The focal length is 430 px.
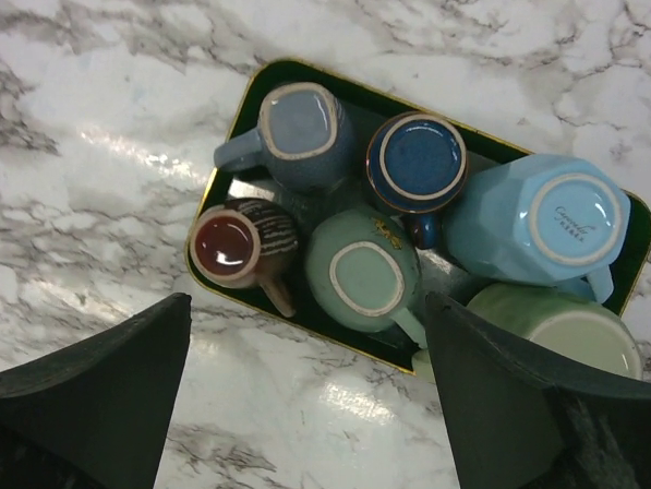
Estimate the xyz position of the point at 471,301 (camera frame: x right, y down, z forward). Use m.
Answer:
(0.112, 0.044, 0.328)

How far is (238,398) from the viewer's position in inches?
13.49

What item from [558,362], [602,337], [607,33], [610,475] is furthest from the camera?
[607,33]

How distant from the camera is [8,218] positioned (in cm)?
34.4

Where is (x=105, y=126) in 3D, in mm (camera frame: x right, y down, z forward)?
(-176, -95, 339)

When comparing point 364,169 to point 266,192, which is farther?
point 266,192

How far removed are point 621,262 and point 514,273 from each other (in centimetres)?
13.6

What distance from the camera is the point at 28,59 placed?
33.9cm

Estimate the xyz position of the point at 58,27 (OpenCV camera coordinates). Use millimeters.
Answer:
(-214, -173, 338)

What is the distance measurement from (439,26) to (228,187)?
20.6 centimetres

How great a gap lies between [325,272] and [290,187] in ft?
0.223

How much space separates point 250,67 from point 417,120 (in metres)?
0.156

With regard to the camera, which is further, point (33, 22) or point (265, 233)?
point (33, 22)

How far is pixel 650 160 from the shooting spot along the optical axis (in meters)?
0.327

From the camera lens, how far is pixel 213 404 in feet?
1.127

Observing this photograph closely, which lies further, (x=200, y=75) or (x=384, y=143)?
(x=200, y=75)

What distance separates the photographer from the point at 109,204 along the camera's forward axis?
341 millimetres

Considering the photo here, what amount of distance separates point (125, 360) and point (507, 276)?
0.739ft

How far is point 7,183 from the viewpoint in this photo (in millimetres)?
343

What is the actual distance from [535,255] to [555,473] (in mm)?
174

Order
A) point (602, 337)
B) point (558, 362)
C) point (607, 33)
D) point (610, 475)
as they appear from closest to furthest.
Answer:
1. point (610, 475)
2. point (558, 362)
3. point (602, 337)
4. point (607, 33)

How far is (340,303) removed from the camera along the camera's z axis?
27.7cm

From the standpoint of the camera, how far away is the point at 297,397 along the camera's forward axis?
0.341 metres
